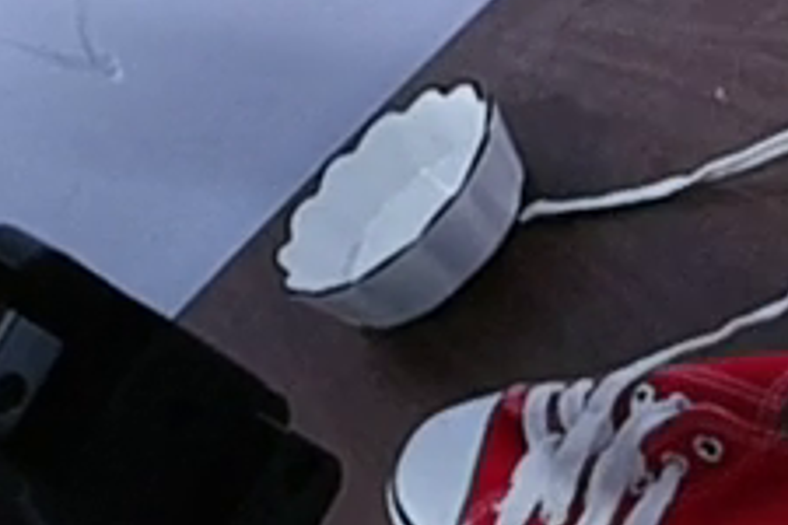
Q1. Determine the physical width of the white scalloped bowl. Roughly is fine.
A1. My estimate is 5 inches.

